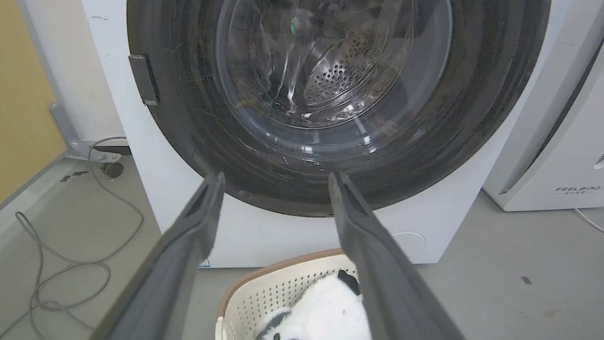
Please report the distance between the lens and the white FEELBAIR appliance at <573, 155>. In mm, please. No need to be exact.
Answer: 681 millimeters
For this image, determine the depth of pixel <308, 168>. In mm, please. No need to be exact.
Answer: 434 millimeters
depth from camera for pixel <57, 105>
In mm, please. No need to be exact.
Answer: 817 millimeters
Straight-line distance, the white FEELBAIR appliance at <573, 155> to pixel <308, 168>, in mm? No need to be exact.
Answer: 718 millimeters
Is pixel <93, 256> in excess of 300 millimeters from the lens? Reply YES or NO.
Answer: YES
